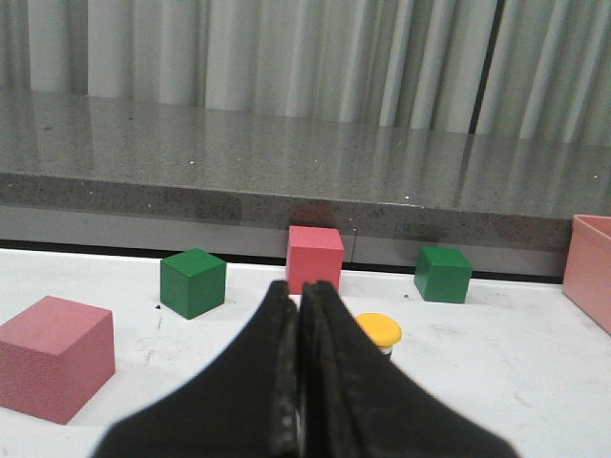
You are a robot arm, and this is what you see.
Q1. Find out if pixel (x=188, y=270) is farther than 19cm from the camera
a: No
b: Yes
A1. b

Q2. What depth does the camera see pixel (x=33, y=94) at?
a: 106.6cm
b: 57.1cm
A2. a

Q3. Of pixel (x=529, y=285) and pixel (x=480, y=109), which one is farther from the camera?
a: pixel (x=480, y=109)
b: pixel (x=529, y=285)
A3. a

Q4. Taking depth into account, what's the distance between pixel (x=480, y=109) and pixel (x=388, y=92)?
a: 5.6cm
b: 15.0cm
c: 9.2cm
d: 24.6cm
A4. d

Q5. depth from camera for pixel (x=267, y=270)
a: 35.7cm
b: 58.0cm
A5. b

Q6. Estimate the distance that separates pixel (x=267, y=270) and pixel (x=342, y=73).
a: 158.6cm
b: 106.2cm
c: 71.1cm
A6. c

Q7. Quick check: how far is pixel (x=188, y=270) from pixel (x=529, y=285)?
a: 407.9cm
b: 43.5cm
c: 193.5cm
d: 91.8cm
A7. b

Q8. What distance is pixel (x=388, y=92) from the camera at?
a: 1234.3cm
b: 255.3cm
c: 116.1cm
d: 561.4cm
A8. c

